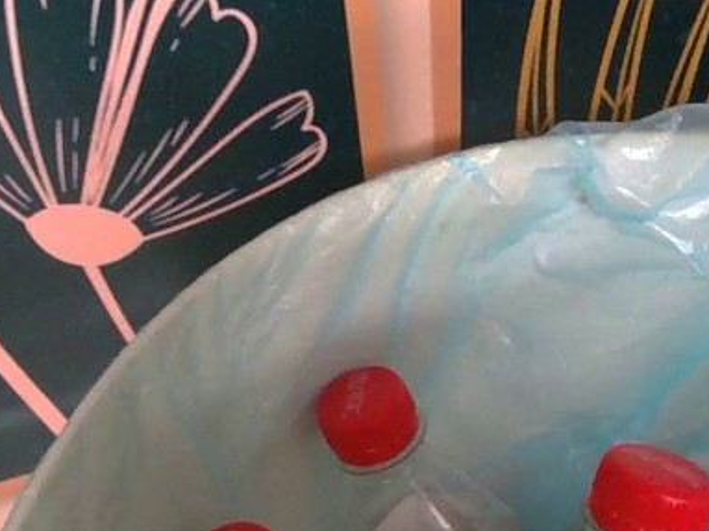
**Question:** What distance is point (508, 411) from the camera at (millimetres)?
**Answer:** 243 millimetres

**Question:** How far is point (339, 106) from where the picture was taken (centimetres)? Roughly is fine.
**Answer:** 29 centimetres

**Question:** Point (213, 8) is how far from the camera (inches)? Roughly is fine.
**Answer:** 10 inches

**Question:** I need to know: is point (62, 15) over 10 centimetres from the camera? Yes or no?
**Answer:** yes

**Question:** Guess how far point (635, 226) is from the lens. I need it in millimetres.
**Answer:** 213 millimetres

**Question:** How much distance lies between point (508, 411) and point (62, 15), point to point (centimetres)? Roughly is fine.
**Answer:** 19 centimetres

